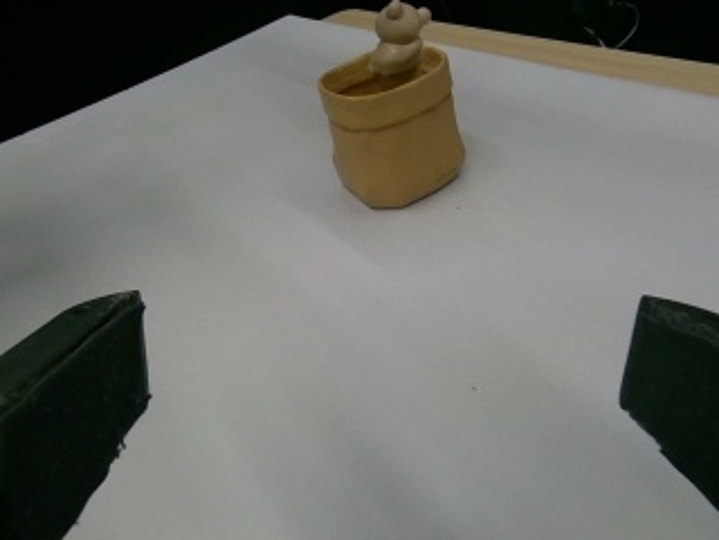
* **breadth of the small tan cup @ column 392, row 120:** 74 millimetres
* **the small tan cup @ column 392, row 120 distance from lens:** 271 millimetres
